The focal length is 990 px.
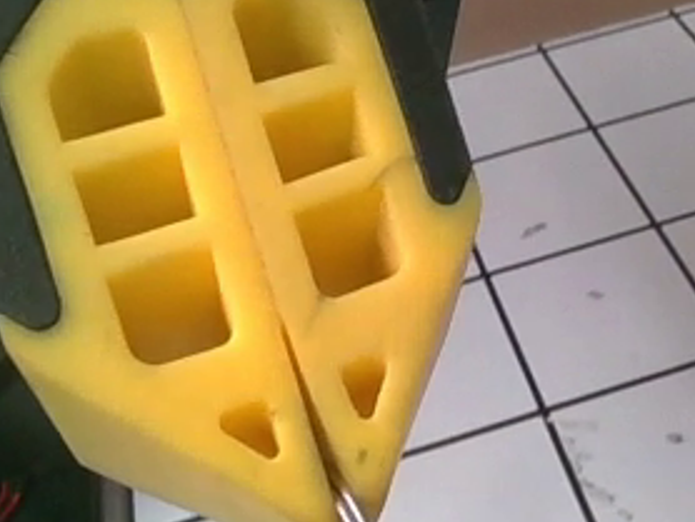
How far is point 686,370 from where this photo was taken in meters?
0.462

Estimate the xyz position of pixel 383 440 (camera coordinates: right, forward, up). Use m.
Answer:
(0.004, 0.102, -0.019)

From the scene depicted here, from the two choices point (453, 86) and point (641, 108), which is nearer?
point (641, 108)

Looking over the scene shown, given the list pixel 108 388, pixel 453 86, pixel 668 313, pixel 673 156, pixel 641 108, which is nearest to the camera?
pixel 108 388

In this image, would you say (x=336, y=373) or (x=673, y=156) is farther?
(x=673, y=156)

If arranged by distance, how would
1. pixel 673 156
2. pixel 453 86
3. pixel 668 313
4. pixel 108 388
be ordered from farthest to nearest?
pixel 453 86, pixel 673 156, pixel 668 313, pixel 108 388

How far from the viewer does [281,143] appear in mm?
108

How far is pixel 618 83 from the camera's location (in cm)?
64.0

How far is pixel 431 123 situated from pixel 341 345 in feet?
0.087

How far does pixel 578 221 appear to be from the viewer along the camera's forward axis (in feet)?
1.819

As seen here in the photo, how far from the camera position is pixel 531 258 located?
0.541 meters

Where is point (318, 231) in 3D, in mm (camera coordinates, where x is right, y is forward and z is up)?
(-3, 107, 3)

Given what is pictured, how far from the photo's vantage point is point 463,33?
750 mm

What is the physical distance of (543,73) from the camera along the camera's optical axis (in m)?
0.667

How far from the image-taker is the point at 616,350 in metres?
0.481

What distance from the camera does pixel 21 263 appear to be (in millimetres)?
99

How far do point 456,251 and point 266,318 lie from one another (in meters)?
0.022

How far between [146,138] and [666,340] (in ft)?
1.373

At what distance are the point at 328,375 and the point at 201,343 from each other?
0.059ft

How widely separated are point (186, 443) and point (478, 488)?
0.361 meters

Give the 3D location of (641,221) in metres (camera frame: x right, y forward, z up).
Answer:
(0.166, 0.543, 0.023)

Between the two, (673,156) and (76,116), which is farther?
(673,156)
